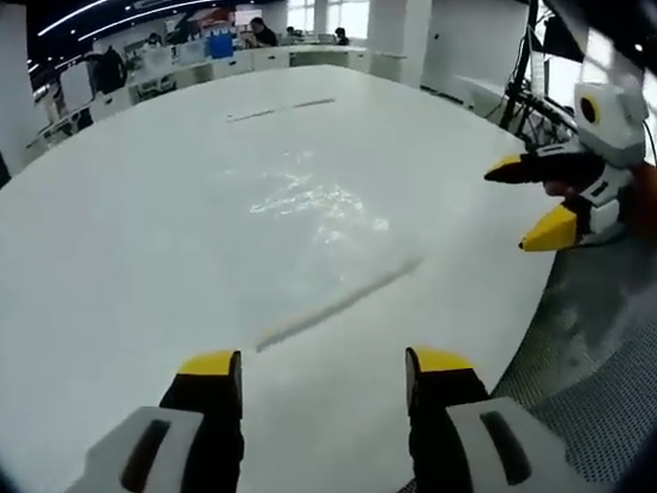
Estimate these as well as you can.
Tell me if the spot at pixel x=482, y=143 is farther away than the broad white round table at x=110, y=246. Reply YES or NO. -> YES
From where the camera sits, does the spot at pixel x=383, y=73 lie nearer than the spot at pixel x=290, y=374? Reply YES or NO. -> NO
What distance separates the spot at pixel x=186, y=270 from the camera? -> 206 mm
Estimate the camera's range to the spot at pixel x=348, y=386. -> 152 mm
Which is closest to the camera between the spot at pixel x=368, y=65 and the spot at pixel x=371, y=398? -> The spot at pixel x=371, y=398
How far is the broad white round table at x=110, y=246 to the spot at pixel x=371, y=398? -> 306 mm
